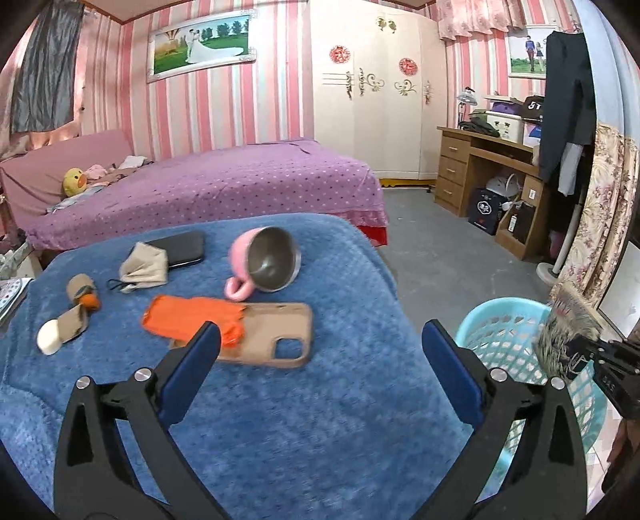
closer to camera (pixel (297, 364) vs pixel (213, 302)): Pixel (297, 364).
farther of pixel (475, 274) and the blue blanket at (300, 420): Pixel (475, 274).
camera-to-pixel (174, 282) distance: 318mm.
